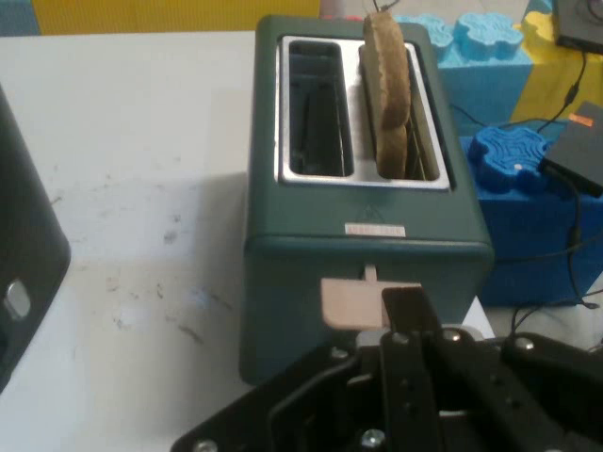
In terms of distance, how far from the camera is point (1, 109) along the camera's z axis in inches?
13.11

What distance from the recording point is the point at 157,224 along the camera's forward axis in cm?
48.4

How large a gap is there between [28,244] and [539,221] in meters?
0.782

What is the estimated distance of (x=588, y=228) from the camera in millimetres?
927

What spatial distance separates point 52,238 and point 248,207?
19.4 centimetres

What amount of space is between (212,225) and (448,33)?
0.852 metres

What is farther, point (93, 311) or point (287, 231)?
point (93, 311)

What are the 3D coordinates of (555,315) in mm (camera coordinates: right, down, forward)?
(490, 176, 1114)

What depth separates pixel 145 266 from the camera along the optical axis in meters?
0.453

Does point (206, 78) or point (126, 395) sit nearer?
point (126, 395)

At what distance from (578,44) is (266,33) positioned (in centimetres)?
94.1

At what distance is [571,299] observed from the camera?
3.572ft

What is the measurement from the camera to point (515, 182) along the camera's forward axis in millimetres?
889

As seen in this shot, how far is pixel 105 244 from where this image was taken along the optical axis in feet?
1.530

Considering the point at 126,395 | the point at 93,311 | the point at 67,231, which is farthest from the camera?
the point at 67,231

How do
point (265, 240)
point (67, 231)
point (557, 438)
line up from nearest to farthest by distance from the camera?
point (557, 438) → point (265, 240) → point (67, 231)

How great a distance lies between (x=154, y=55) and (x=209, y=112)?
0.402 ft

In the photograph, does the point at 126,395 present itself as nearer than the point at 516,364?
No

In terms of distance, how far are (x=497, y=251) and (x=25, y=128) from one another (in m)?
0.752

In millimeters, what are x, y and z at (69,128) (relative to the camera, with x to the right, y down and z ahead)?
(-226, -94, 559)

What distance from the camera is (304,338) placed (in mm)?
337

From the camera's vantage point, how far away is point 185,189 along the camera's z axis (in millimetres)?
515

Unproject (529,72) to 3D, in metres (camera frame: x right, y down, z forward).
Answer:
(0.459, -0.310, 1.161)
